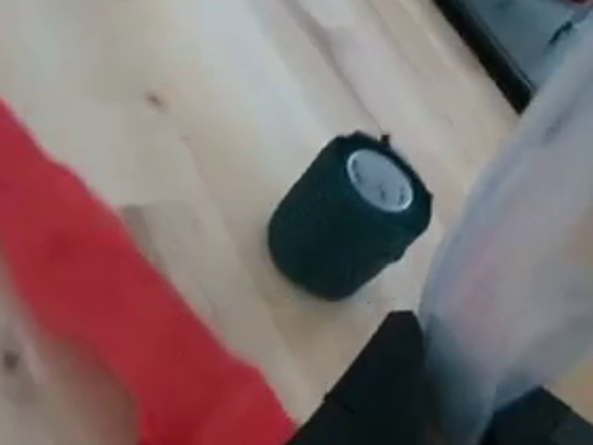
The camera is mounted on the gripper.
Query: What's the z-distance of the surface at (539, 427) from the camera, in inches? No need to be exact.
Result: 3 in
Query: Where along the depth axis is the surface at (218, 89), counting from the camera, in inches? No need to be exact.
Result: 13 in
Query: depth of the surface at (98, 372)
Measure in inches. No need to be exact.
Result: 8 in
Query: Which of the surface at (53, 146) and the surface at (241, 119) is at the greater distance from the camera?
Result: the surface at (241, 119)
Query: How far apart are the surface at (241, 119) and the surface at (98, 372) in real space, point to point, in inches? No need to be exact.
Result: 6 in
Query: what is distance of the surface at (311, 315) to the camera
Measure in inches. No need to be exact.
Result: 11 in
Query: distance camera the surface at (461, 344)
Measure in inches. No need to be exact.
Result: 4 in
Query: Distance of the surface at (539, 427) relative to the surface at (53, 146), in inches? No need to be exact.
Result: 9 in
